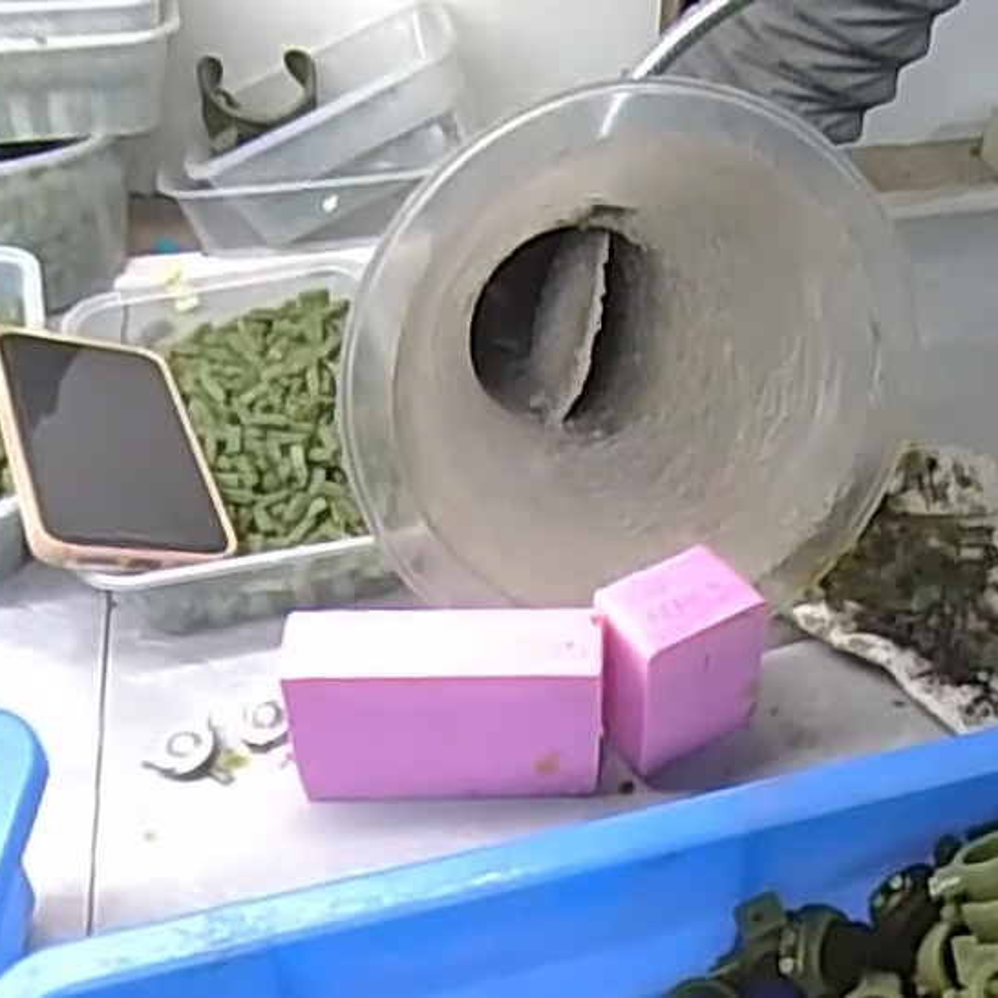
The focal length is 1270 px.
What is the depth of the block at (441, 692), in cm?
46.0
